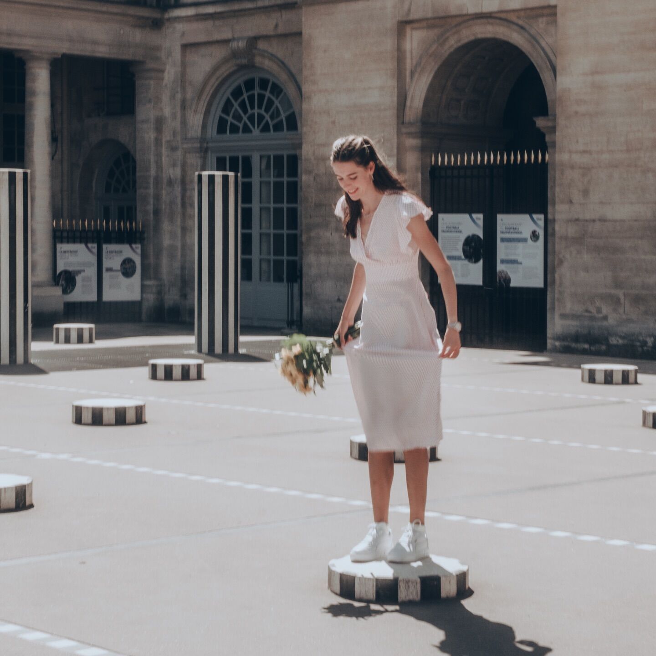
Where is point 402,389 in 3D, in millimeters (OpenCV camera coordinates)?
(308, 255, 5832)

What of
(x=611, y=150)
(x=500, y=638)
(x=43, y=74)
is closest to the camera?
(x=500, y=638)

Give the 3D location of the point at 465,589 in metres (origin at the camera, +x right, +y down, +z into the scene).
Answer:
(0.55, 1.04, 5.64)

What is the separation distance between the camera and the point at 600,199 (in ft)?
58.5

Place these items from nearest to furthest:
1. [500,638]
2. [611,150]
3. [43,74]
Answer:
1. [500,638]
2. [611,150]
3. [43,74]

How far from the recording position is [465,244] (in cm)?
1991

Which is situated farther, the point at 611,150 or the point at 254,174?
the point at 254,174

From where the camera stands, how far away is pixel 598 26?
57.9ft

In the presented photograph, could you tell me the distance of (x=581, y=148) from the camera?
17969mm

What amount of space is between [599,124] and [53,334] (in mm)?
8938

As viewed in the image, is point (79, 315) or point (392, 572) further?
point (79, 315)

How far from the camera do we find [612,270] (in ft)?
58.2

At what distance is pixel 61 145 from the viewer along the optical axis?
88.5 feet

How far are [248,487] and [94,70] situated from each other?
20098 mm

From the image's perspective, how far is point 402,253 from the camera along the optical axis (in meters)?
5.85

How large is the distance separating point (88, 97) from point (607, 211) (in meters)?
12.7

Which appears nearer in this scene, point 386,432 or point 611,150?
point 386,432

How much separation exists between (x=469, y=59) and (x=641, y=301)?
4.87 meters

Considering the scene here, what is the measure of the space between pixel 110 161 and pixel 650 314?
1312cm

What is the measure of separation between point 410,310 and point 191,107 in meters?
19.2

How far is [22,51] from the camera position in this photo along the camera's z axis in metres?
23.0

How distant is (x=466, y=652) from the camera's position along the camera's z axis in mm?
4828

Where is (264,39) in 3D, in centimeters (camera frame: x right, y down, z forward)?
(-105, -476, 2328)
